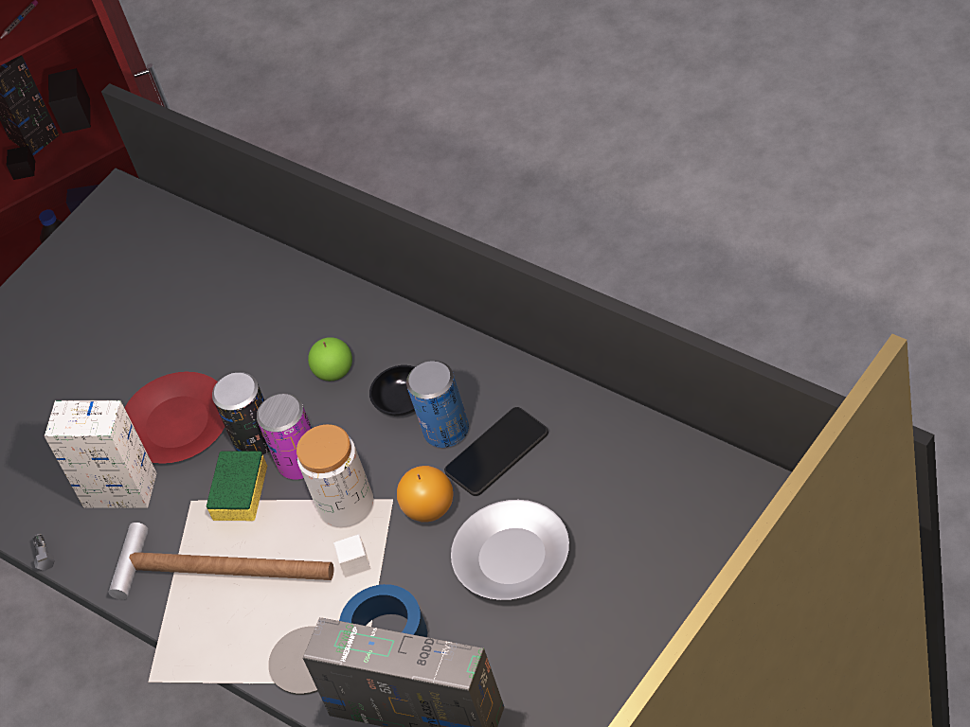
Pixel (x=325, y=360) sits 11ft from the camera.
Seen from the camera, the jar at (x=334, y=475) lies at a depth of 10ft.
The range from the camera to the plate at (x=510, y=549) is 10ft.
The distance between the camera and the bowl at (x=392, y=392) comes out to 11ft.
